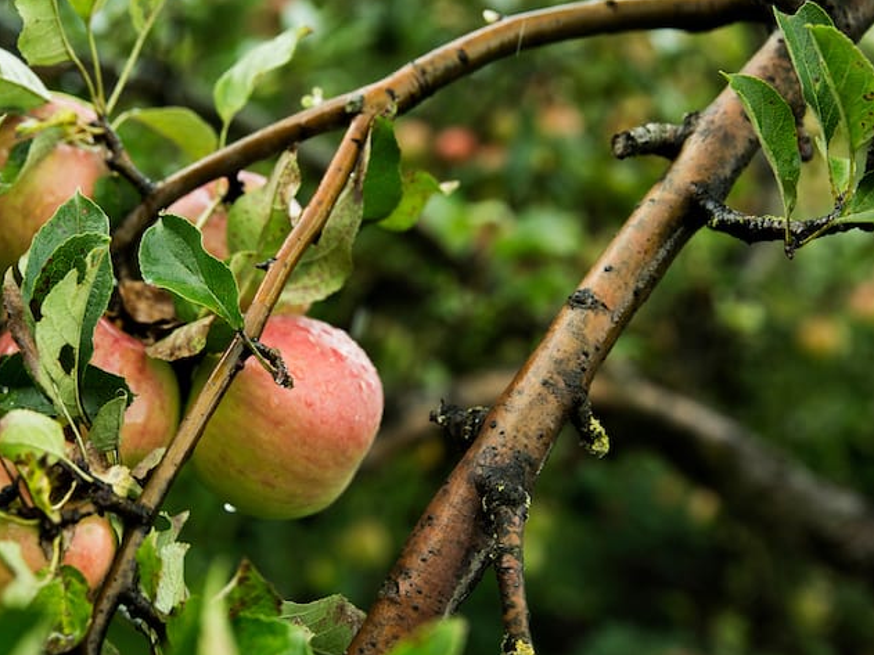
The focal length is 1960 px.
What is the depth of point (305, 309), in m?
0.694
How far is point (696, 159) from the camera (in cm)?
65.6
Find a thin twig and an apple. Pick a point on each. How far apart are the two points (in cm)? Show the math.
Thin twig: at (446, 72), depth ≈ 68.3 cm
Apple: at (292, 423), depth ≈ 67.1 cm
Offset in the image plane ≈ 13.3 cm
Depth offset = 68.3 - 67.1 = 1.2 cm
Distance = sqrt(offset in the image plane^2 + depth offset^2) = sqrt(13.3^2 + 1.2^2) = 13.4 cm
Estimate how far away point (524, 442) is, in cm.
60.0
